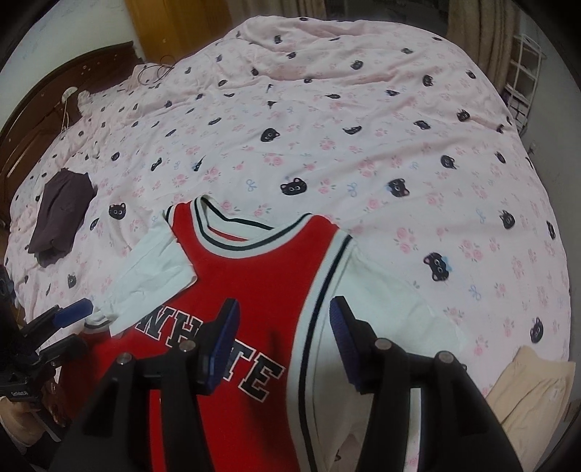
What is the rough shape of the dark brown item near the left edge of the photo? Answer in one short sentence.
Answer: It is roughly square.
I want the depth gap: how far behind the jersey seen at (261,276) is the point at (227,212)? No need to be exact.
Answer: About 6 centimeters
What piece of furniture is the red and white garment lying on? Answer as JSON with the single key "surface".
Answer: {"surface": "bed"}
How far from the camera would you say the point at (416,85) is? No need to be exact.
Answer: About 35 centimeters
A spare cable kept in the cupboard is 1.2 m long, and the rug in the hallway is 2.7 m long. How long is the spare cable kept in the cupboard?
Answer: 1.2 m
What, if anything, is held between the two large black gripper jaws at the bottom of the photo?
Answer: Nothing, the jaws are open
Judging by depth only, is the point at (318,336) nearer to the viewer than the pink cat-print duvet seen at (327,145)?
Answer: Yes
